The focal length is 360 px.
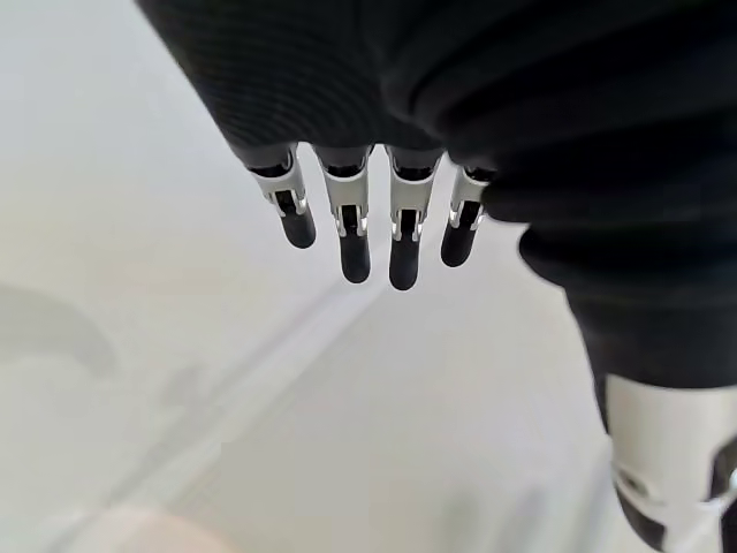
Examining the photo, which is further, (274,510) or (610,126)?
(274,510)

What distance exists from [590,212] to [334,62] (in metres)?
0.051

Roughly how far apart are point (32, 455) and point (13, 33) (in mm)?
432

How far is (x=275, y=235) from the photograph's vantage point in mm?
440

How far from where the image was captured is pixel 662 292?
2.79 inches

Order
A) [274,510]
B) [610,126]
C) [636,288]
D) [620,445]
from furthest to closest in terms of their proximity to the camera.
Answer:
[274,510] > [620,445] > [636,288] > [610,126]

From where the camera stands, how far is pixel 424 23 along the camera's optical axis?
51 mm

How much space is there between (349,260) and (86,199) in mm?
348

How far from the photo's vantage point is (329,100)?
0.234ft

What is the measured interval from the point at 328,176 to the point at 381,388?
334 mm

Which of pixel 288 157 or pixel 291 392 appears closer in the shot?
pixel 288 157

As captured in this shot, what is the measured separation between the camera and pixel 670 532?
0.115 m

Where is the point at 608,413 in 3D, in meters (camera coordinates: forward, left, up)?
(0.106, -0.068, -0.034)

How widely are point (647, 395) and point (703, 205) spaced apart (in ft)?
0.191

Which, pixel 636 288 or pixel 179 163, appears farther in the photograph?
pixel 179 163

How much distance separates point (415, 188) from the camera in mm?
149

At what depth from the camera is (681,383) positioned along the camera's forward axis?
8.7 cm

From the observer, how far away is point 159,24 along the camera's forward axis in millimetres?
62

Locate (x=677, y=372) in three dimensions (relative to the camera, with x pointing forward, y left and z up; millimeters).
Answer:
(85, -71, -18)

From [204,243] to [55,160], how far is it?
16.0cm

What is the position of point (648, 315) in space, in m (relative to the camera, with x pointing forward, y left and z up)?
(0.077, -0.058, -0.004)

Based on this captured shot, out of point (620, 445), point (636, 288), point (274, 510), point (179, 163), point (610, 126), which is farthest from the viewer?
point (179, 163)

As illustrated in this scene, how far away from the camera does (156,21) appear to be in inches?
2.45
